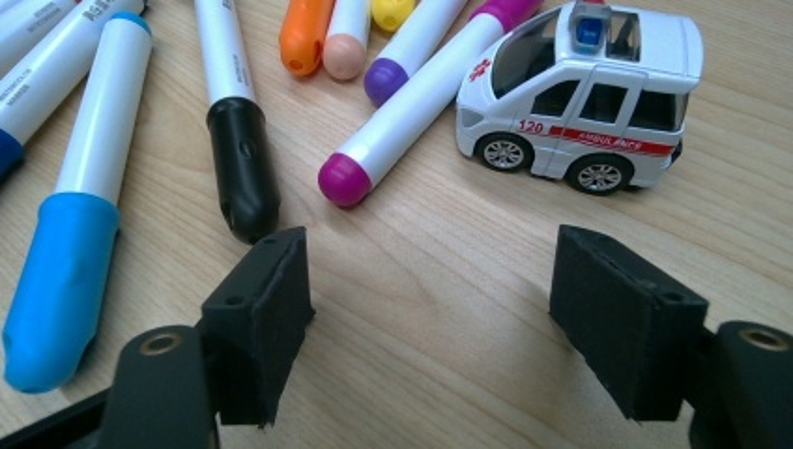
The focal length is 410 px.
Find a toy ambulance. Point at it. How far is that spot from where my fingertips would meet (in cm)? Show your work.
Where the fingertips would meet: at (428, 248), depth ~ 11.2 cm
Toy ambulance: at (586, 88), depth ~ 10.1 cm
Ahead = object depth - fingertip depth = 10.1 - 11.2 = -1.1 cm
Right of the fingertips ~ 3.9 cm
Down from the fingertips ~ -4.1 cm
Distance = sqrt(ahead**2 + right**2 + down**2) = sqrt((-1.1)**2 + 3.9**2 + (-4.1)**2) = 5.8 cm
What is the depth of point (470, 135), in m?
0.123
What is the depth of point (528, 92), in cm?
10.6
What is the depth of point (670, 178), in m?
0.128
